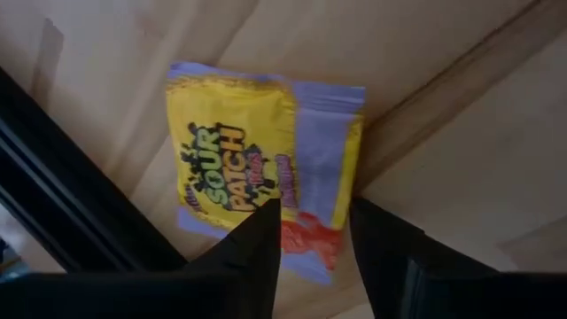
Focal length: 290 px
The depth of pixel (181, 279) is 35mm.
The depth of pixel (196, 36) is 109mm.
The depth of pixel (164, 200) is 150mm.
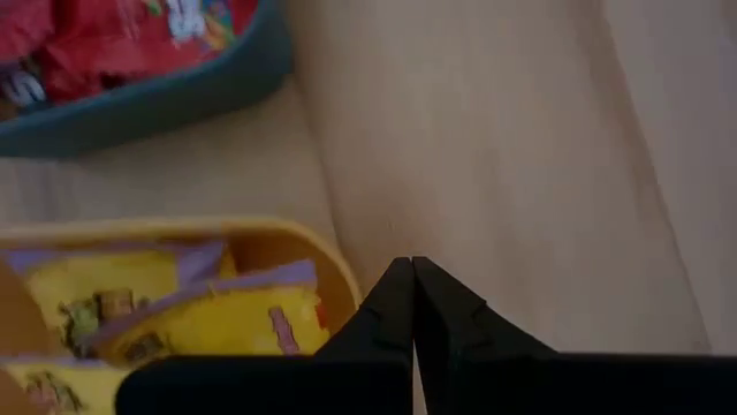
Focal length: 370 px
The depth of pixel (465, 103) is 162mm.
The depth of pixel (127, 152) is 171mm.
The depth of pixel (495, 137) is 161mm.
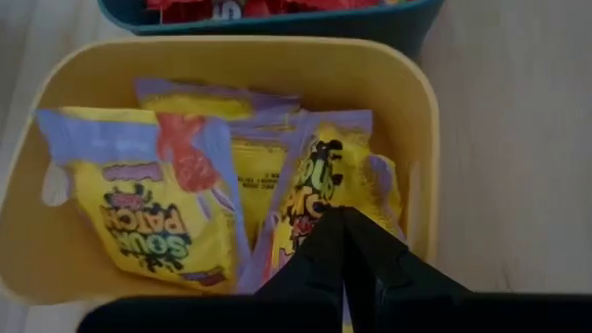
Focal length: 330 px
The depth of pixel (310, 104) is 143mm.
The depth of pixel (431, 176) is 100mm.
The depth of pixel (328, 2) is 131mm.
